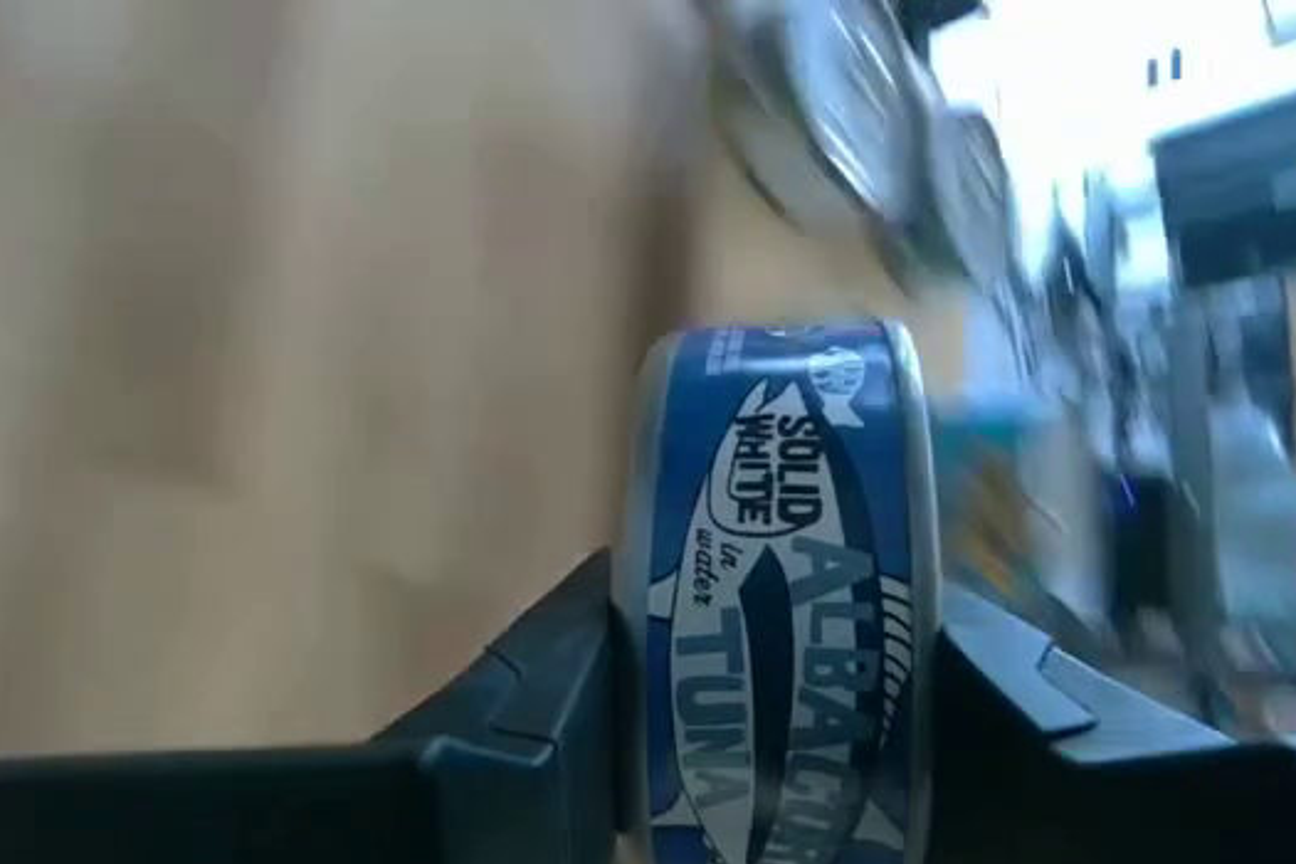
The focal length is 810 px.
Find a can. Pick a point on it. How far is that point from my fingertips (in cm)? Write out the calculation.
Where the fingertips would meet: at (761, 584), depth ≈ 10.9 cm
Can: at (773, 583), depth ≈ 8.1 cm
Forward = object depth − fingertip depth = 8.1 − 10.9 = -2.8 cm
Right of the fingertips ≈ -0.1 cm
Down from the fingertips ≈ -0.5 cm
Distance = √(forward² + right² + down²) = √((-2.8)² + (-0.1)² + (-0.5)²) = 2.8 cm
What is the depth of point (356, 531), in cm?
21.5
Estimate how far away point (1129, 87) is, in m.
3.166
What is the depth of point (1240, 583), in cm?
283.4
